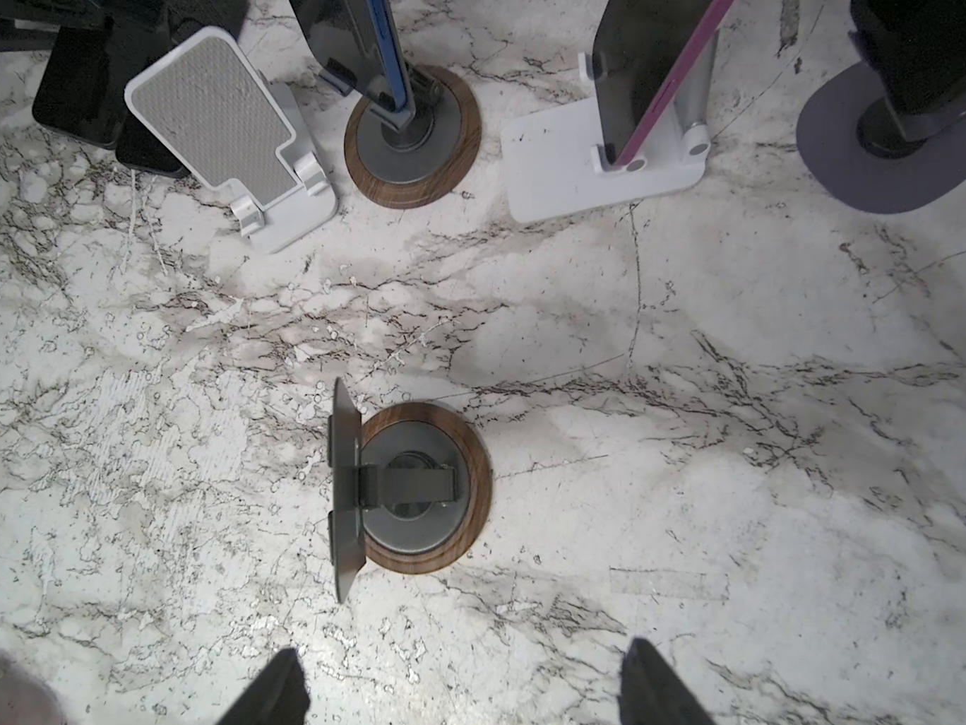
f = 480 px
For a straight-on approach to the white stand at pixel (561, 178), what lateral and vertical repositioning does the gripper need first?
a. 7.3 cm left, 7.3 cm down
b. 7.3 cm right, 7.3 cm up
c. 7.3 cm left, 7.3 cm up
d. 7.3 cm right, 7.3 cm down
b
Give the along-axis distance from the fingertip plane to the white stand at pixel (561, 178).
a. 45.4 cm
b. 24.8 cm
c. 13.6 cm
b
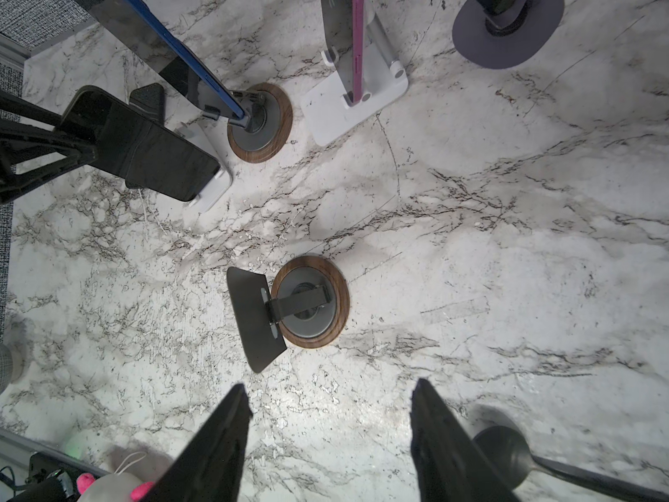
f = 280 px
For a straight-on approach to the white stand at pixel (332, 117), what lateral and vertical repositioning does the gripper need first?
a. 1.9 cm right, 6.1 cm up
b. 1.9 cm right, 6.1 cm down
a
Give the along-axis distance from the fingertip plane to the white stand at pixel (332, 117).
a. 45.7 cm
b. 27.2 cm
b
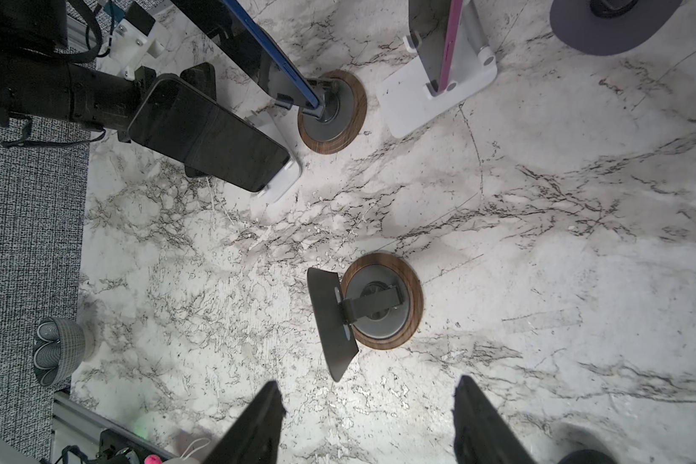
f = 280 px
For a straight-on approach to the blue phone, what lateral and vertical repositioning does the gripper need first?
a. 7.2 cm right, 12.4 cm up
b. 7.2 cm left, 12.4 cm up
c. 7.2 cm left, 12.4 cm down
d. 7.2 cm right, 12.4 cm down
b
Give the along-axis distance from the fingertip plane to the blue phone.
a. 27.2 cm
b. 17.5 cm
b
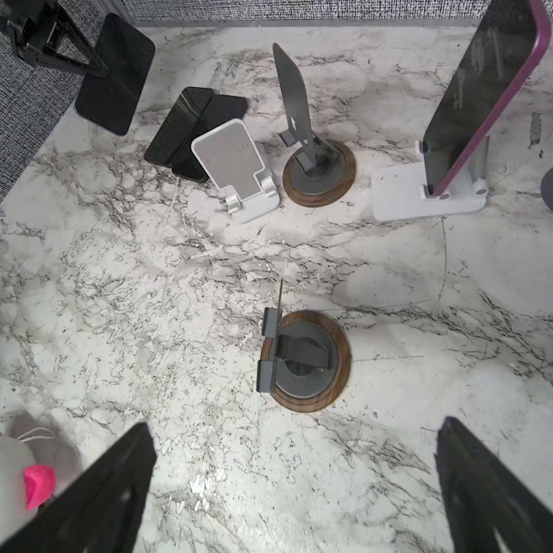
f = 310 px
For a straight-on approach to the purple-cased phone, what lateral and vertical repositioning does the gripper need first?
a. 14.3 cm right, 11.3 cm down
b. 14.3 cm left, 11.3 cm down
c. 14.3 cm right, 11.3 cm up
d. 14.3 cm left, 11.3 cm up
c
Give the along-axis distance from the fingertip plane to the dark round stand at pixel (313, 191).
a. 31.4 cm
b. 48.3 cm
a
